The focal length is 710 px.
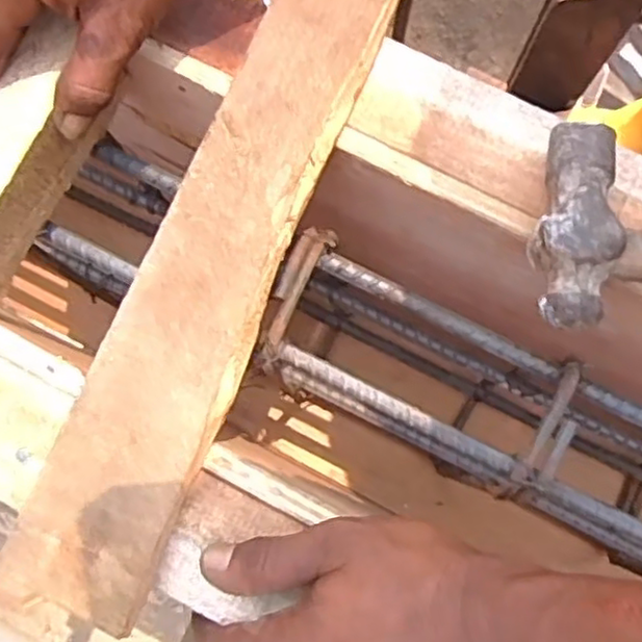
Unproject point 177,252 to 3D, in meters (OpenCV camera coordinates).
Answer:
(-0.067, -0.032, 0.327)

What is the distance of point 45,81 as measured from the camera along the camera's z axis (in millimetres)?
344

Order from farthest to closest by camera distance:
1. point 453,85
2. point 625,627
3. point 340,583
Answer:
point 453,85 → point 340,583 → point 625,627

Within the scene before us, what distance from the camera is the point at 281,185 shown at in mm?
334

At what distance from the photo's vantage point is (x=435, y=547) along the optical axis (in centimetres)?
29.2

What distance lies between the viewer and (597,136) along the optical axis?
32.3cm

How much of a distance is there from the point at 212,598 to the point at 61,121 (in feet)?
0.78

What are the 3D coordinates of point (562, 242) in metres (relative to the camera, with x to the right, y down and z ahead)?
(0.106, -0.034, 0.310)

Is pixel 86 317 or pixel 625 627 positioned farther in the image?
pixel 86 317

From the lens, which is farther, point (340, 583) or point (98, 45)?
point (98, 45)

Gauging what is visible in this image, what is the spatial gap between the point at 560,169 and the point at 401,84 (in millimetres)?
93

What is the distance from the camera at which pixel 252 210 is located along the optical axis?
1.084 feet

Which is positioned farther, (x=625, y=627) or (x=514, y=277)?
(x=514, y=277)

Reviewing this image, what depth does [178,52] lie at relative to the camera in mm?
366

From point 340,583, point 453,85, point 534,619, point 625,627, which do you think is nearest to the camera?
point 625,627

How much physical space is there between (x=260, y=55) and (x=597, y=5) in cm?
32.4

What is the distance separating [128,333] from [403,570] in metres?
0.16

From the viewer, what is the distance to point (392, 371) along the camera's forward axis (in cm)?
61.3

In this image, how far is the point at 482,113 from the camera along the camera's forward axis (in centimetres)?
35.8

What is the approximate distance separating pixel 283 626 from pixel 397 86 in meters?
0.26

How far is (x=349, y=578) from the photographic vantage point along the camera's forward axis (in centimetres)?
28.3

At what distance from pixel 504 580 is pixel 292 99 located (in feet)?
0.76

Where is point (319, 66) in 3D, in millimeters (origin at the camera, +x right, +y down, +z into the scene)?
(-1, -126, 345)
